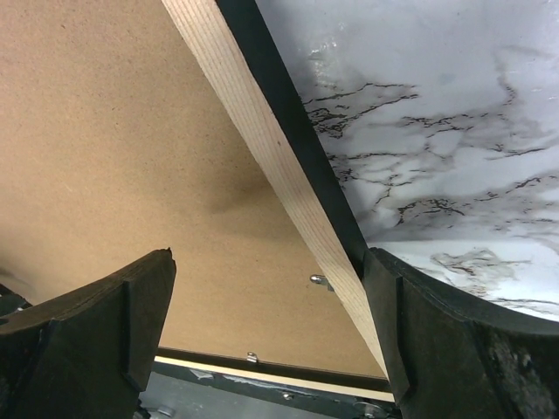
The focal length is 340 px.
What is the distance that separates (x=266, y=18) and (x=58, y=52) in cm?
8.7

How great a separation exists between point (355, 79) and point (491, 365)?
0.282ft

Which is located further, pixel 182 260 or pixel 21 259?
pixel 21 259

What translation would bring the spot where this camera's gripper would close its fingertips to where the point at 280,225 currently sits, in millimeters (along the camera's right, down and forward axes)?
(6, -13, 10)

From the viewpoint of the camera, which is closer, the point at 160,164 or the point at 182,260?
the point at 160,164

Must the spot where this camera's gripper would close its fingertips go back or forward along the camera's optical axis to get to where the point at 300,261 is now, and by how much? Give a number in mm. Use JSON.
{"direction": "forward", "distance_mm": 26}

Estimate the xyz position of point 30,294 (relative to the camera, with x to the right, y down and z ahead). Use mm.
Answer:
(-293, 97, 394)

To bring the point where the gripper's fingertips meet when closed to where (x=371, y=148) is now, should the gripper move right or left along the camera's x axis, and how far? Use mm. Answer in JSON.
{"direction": "right", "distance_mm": 39}

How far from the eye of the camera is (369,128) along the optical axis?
0.120m

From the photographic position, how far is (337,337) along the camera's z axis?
0.220 meters

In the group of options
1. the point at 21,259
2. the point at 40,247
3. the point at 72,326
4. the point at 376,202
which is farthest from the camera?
the point at 21,259

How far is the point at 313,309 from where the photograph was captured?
0.671 feet

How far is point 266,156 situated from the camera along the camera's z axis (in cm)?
11.7

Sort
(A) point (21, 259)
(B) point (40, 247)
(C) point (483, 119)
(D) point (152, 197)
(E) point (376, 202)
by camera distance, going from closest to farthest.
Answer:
1. (C) point (483, 119)
2. (E) point (376, 202)
3. (D) point (152, 197)
4. (B) point (40, 247)
5. (A) point (21, 259)

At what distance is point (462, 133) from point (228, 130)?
82 millimetres

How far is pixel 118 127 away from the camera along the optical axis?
15.0 centimetres

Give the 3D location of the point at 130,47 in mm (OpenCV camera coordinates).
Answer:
(-53, -58, 120)

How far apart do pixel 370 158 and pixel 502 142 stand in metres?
0.042

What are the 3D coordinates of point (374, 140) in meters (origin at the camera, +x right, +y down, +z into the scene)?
(0.033, -0.025, 0.122)

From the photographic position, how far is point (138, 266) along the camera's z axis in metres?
0.119

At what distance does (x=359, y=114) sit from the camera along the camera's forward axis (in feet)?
0.384

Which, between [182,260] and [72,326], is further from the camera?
[182,260]

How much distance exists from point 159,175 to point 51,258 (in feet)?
0.650

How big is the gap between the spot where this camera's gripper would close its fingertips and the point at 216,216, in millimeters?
38

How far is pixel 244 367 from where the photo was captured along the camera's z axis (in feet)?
1.002

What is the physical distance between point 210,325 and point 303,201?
0.189 metres

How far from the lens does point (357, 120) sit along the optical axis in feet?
0.390
